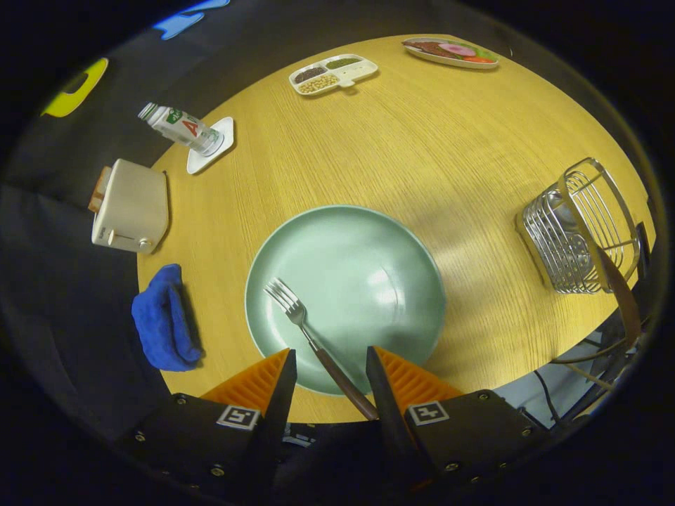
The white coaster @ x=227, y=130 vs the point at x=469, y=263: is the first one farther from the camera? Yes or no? Yes
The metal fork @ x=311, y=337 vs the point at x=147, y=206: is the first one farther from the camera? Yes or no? No
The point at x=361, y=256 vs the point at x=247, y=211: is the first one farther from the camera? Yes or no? No
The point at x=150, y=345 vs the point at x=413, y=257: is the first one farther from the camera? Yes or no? Yes
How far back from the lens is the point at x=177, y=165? 42.3 cm
